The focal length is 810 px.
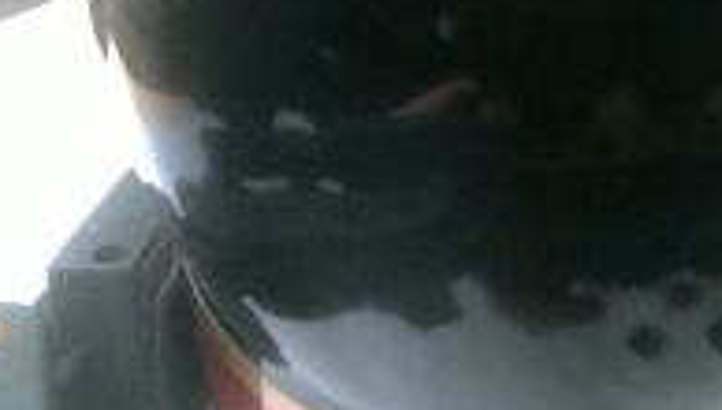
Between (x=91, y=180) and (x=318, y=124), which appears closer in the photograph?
(x=318, y=124)

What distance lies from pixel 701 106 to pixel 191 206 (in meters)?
0.037

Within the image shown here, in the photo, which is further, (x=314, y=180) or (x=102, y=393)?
(x=102, y=393)

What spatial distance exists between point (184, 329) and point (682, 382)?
0.166 ft

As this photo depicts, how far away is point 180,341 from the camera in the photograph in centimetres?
8.6

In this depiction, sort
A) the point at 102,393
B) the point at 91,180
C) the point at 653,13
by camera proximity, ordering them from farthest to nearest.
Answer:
the point at 91,180
the point at 102,393
the point at 653,13

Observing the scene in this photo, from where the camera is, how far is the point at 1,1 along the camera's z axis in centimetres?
166.4

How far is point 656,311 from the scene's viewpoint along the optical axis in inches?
2.07

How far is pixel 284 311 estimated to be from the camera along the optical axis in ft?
0.209

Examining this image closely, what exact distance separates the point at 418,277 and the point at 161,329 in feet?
0.124

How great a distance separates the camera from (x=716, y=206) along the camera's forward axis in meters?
0.047

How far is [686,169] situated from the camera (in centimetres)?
4.6

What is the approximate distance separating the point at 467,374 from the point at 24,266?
215 mm

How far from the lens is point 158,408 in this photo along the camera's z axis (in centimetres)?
8.2

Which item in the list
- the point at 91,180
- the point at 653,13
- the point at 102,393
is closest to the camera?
the point at 653,13

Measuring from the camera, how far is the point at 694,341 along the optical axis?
54mm

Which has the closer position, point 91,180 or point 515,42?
point 515,42

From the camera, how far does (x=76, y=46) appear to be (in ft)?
1.226

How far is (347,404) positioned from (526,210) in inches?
1.06

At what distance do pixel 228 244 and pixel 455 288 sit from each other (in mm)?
18

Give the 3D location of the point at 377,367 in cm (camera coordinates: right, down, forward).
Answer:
(0.1, 1.2, 6.2)

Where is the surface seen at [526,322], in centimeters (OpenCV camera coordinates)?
(1.1, 0.8, 5.4)

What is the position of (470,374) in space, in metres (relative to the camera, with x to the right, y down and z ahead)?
(0.008, 0.012, 0.059)
